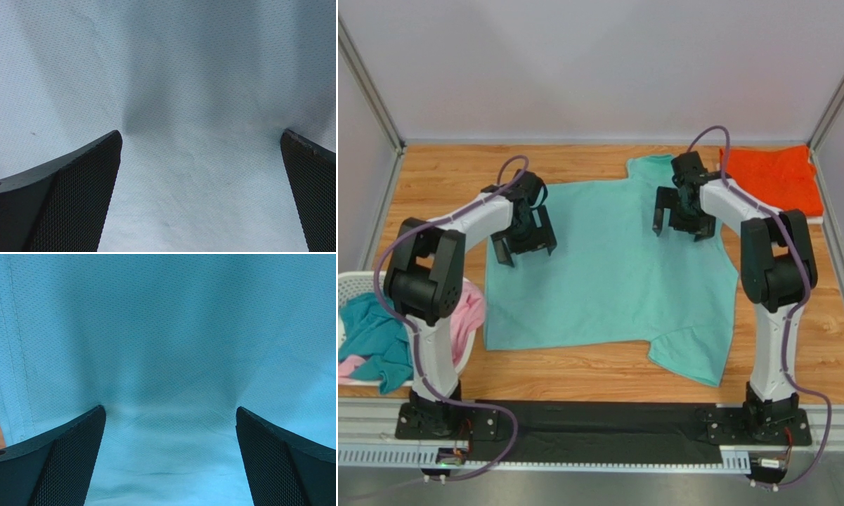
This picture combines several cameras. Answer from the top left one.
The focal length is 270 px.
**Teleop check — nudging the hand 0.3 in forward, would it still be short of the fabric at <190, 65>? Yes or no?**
yes

